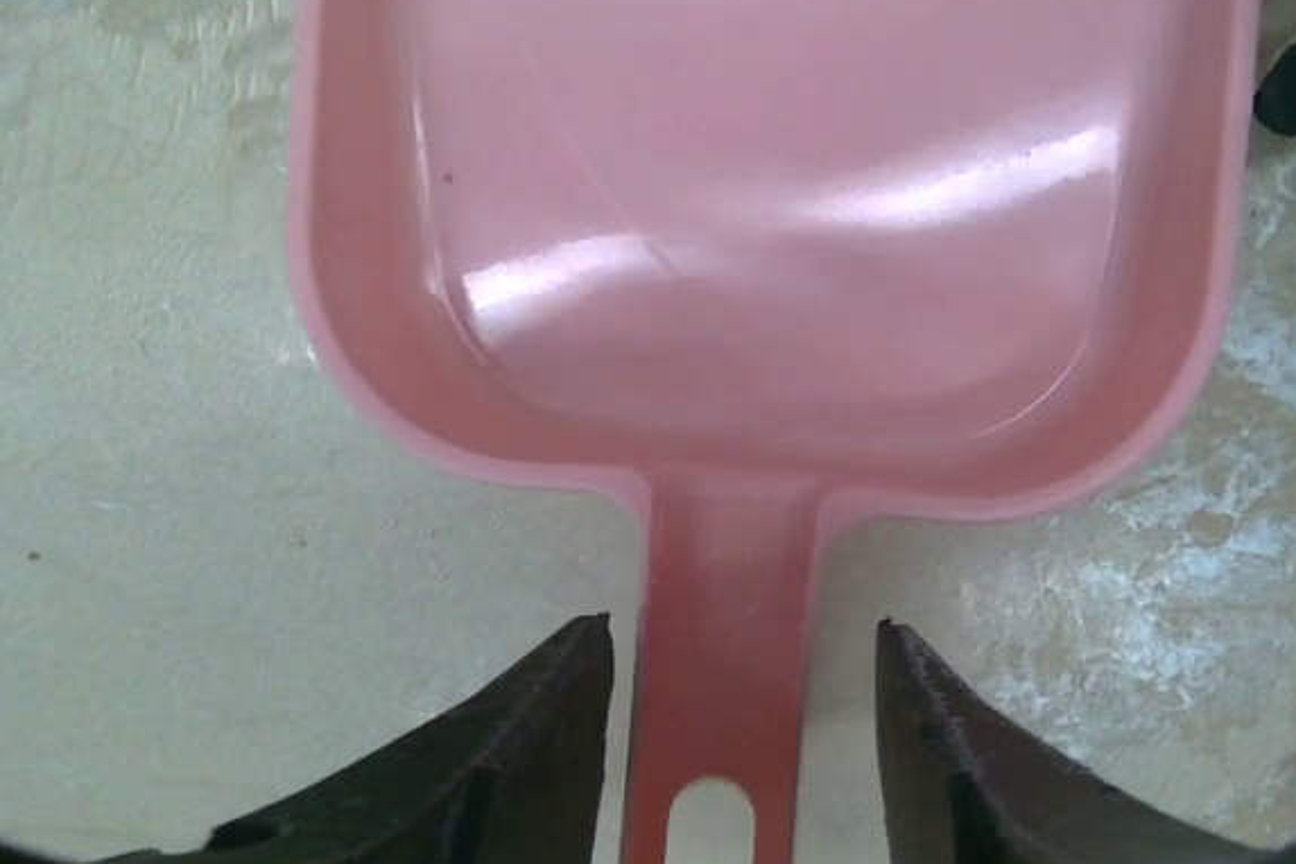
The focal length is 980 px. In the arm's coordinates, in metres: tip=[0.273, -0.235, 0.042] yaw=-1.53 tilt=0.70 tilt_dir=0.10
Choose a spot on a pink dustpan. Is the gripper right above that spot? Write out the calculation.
Pink dustpan: pixel (767, 202)
Where the gripper would land: (740, 643)
Error right in the picture ≈ 0.002 m
Error up in the picture ≈ 0.069 m
Picture right, in the arm's axes = (cos(yaw), sin(yaw)) = (cos(-1.53), sin(-1.53)) = (0.041, -0.999)
Picture up, in the arm's axes = (-sin(yaw), cos(yaw)) = (0.999, 0.041)
Move = error right × picture right + error up × picture up = 0.002 × (0.041, -0.999) + 0.069 × (0.999, 0.041) = (0.069, 0.001) m
New position = tip + move = (0.273, -0.235) + (0.069, 0.001) = (0.342, -0.234) m
Length of the move = √(0.069² + 0.001²) = 0.069 m
Lined up (within 0.02 m)? 0.069 ≥ 0.02, so no
